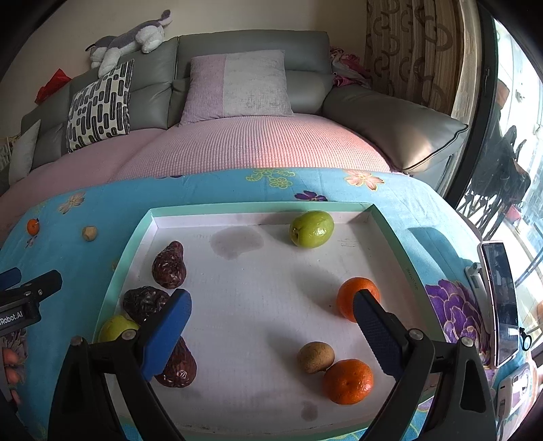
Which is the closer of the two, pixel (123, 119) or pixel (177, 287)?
pixel (177, 287)
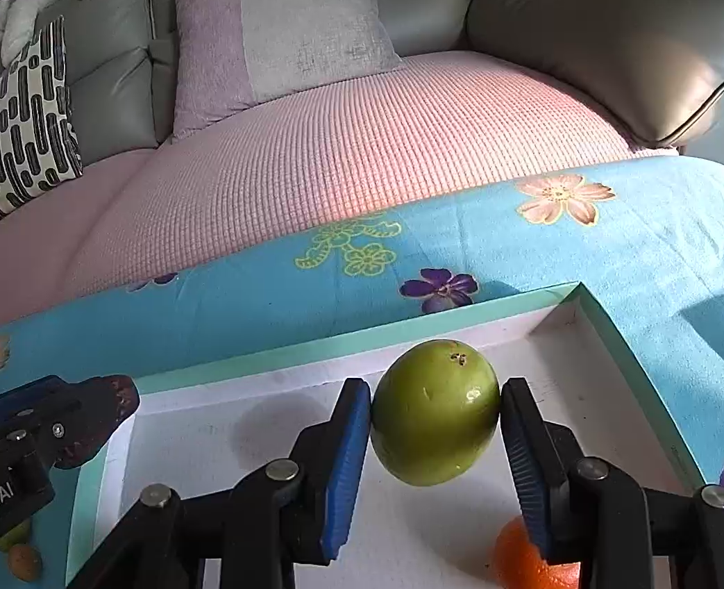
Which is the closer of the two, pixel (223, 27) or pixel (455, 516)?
pixel (455, 516)
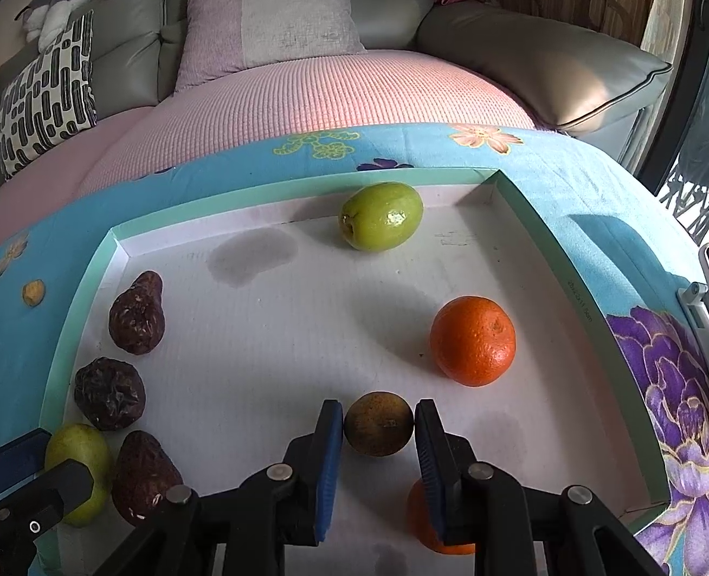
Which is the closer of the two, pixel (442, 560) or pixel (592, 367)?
pixel (442, 560)
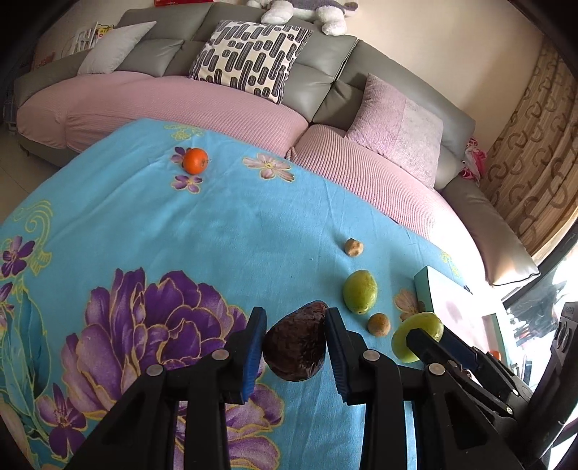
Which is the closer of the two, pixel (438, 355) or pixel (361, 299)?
pixel (438, 355)
